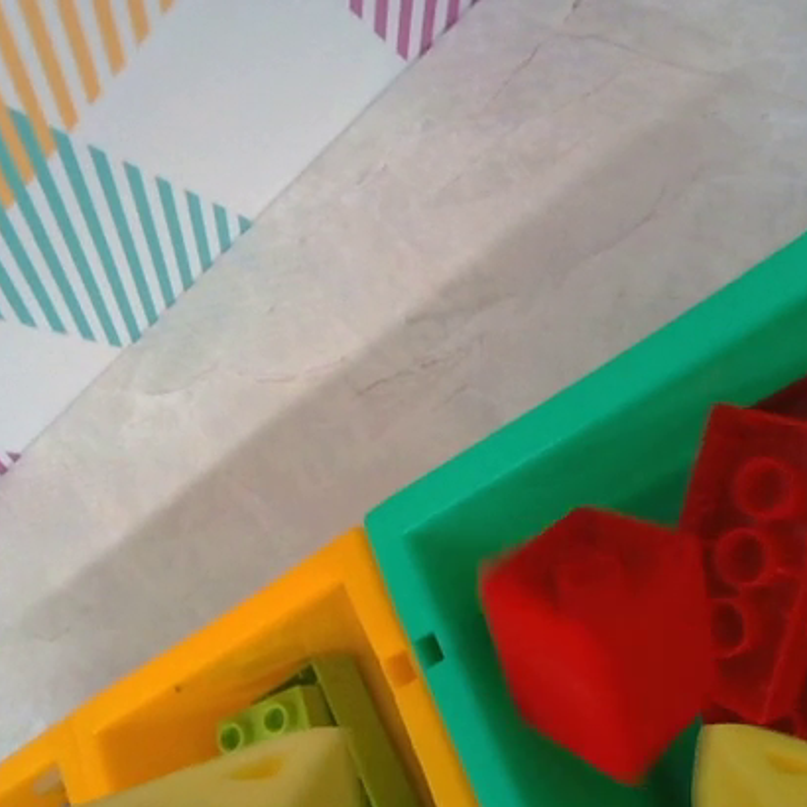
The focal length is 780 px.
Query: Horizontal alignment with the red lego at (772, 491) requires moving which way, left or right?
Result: right
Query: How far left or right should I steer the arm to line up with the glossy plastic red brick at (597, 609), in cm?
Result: right 1.4
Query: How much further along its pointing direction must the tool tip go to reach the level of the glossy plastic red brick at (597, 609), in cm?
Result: 5.2
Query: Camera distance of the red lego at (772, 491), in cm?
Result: 17.1
